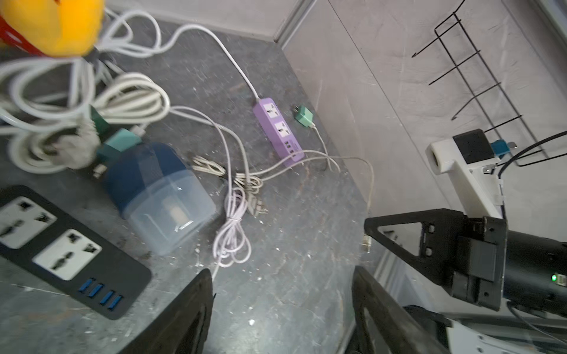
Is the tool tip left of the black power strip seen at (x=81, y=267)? no
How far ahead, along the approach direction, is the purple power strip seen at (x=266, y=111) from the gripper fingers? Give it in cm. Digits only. 40.1
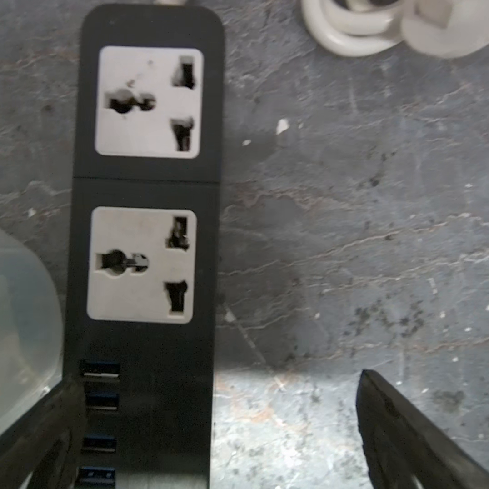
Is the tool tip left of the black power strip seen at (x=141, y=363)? no
